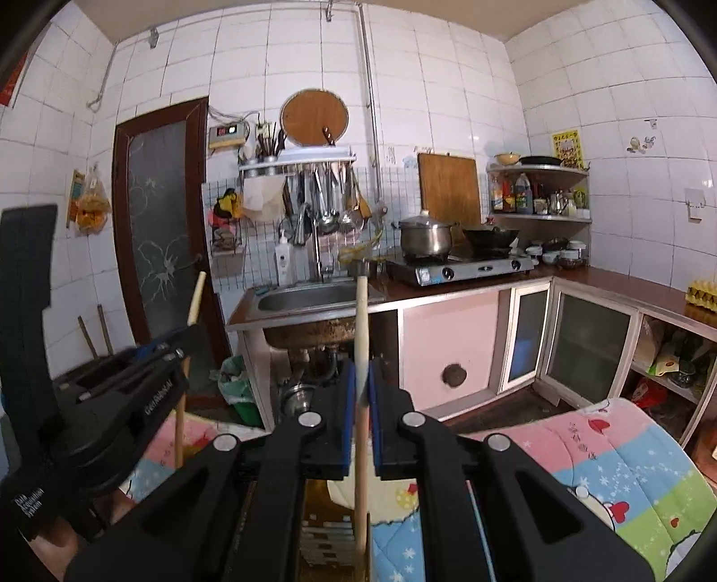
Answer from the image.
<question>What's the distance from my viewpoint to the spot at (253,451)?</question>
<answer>Looks like 0.07 m.</answer>
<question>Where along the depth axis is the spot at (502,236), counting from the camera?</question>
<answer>Estimated at 1.22 m.</answer>
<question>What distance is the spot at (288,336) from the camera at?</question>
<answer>Close to 1.00 m.</answer>
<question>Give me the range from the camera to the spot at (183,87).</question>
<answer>Somewhere near 1.01 m.</answer>
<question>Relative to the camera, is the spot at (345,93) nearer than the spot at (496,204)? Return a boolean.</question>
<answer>True</answer>
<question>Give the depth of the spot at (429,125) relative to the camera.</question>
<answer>1.44 m.</answer>
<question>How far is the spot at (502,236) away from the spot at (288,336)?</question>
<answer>That's roughly 1.09 m.</answer>
